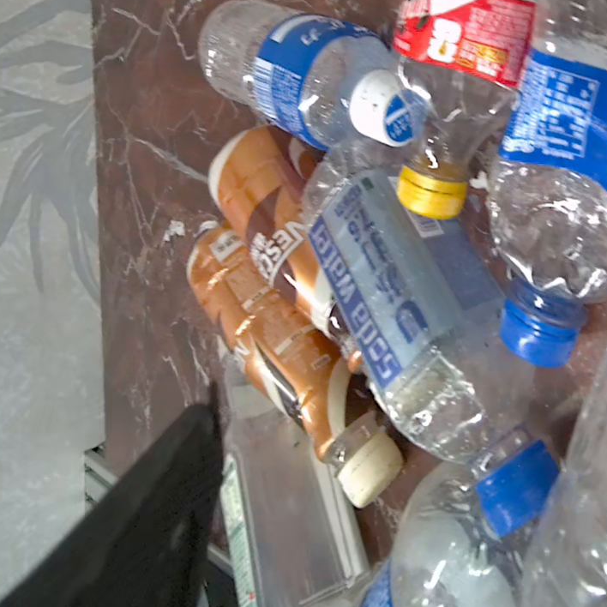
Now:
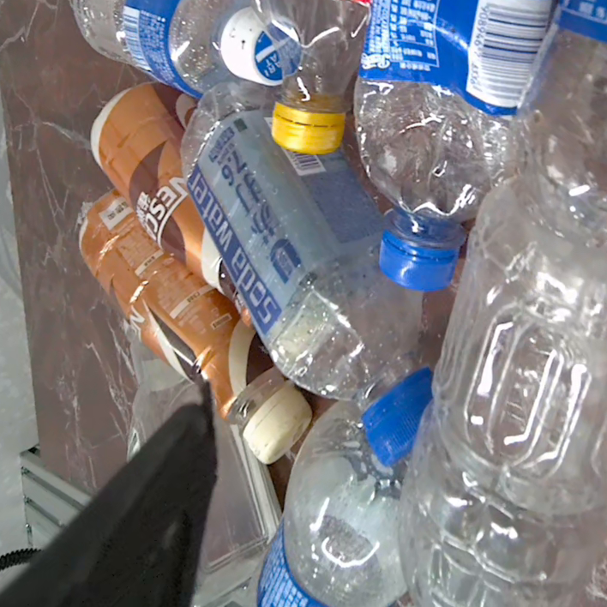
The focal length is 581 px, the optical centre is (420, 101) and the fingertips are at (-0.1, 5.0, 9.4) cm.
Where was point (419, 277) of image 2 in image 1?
[539, 351]
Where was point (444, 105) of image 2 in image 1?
[581, 191]
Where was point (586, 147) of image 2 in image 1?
out of view
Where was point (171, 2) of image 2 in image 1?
[305, 60]
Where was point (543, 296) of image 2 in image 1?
out of view
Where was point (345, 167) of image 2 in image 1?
[460, 230]
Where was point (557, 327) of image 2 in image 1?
out of view
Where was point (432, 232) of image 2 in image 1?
[556, 310]
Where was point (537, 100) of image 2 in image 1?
out of view
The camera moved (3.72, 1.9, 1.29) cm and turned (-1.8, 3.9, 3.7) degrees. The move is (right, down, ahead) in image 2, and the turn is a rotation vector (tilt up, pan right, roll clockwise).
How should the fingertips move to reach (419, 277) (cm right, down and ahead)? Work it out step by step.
In image 1: (539, 351)
Lens distortion: small
With the camera's turn undone = (539, 351) rotated by (1.8, -3.9, -3.7) degrees = (512, 320)
Shift in x = 512 - 419 = 93 px
Pixels from centre = 512 - 420 = 92 px
Depth = (focal length * move right - pixels from centre * move ahead) / shift = (581 * 3.72 - 92 * 1.29) / 93 = (2161.32 - 118.68) / 93 = 2042.64 / 93 = 22.0 cm
Right of the camera ≈ 0.0 cm
Down from the camera ≈ 6.2 cm
Offset = (right, down, depth) - fingertips = (0.0, 6.2, 22.0) - (-0.1, 5.0, 9.4) = (0.1, 1.2, 12.6) cm
Between the fingers? no
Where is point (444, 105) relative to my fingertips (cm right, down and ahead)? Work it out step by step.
In image 1: (581, 191)
Lens distortion: small
With the camera's turn undone = (581, 191) rotated by (1.8, -3.9, -3.7) degrees = (543, 162)
Shift in x = 543 - 444 = 99 px
Pixels from centre = 543 - 420 = 123 px
Depth = (focal length * move right - pixels from centre * move ahead) / shift = (581 * 3.72 - 123 * 1.29) / 99 = (2161.32 - 158.67) / 99 = 2002.65 / 99 = 20.2 cm
Right of the camera = (x - centre x) * depth / focal length = (444 - 420) * 20.2 / 581 = 0.8 cm
Down from the camera = (y - centre y) * depth / focal length = (105 - 101) * 20.2 / 581 = 0.1 cm
Offset = (right, down, depth) - fingertips = (0.8, 0.1, 20.2) - (-0.1, 5.0, 9.4) = (0.9, -4.9, 10.8) cm
Between the fingers? no
